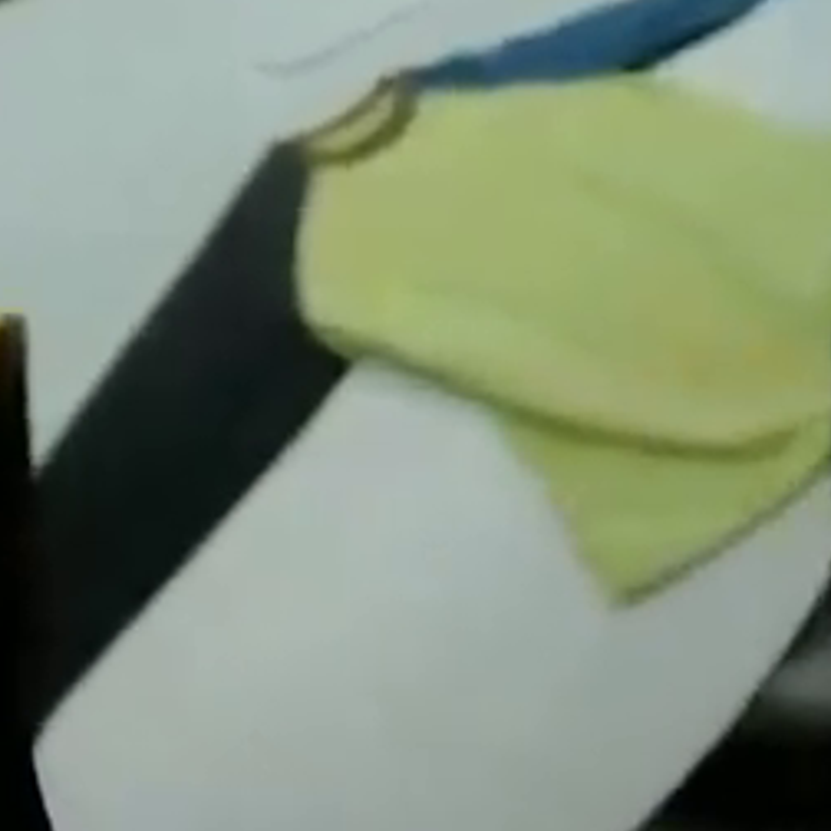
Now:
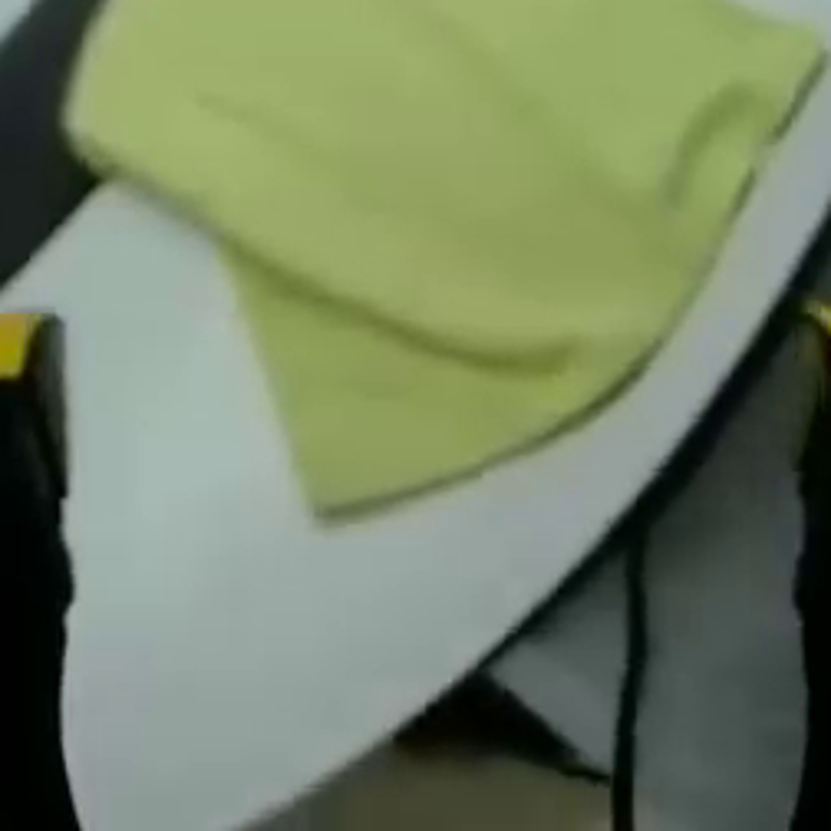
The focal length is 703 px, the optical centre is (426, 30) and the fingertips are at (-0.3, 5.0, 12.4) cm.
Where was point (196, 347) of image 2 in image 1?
[476, 488]
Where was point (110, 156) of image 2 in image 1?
[356, 341]
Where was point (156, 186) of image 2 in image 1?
[406, 362]
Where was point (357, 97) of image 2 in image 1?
[568, 268]
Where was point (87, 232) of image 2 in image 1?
[347, 405]
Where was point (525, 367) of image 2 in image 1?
[758, 451]
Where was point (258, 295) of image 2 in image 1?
[524, 437]
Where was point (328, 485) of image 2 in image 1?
[617, 573]
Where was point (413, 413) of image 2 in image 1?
[674, 505]
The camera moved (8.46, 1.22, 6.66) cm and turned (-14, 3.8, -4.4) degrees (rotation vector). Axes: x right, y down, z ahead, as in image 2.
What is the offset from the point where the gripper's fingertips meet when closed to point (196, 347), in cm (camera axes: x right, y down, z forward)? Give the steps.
Match in image 1: (476, 488)
Lens distortion: too large to triangulate
Depth by eye ≈ 25.5 cm
Right of the camera ≈ -9.4 cm
Down from the camera ≈ 13.0 cm
Offset = (right, down, depth) - fingertips = (-9.4, 13.0, 25.5) - (-0.3, 5.0, 12.4) = (-9.1, 8.0, 13.1) cm
Between the fingers? no
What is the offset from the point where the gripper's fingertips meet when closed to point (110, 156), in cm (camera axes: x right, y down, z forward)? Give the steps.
Match in image 1: (356, 341)
Lens distortion: too large to triangulate
Depth by eye ≈ 32.4 cm
Right of the camera ≈ -15.9 cm
Down from the camera ≈ 6.4 cm
Offset = (right, down, depth) - fingertips = (-15.9, 6.4, 32.4) - (-0.3, 5.0, 12.4) = (-15.6, 1.4, 20.0) cm
Between the fingers? no
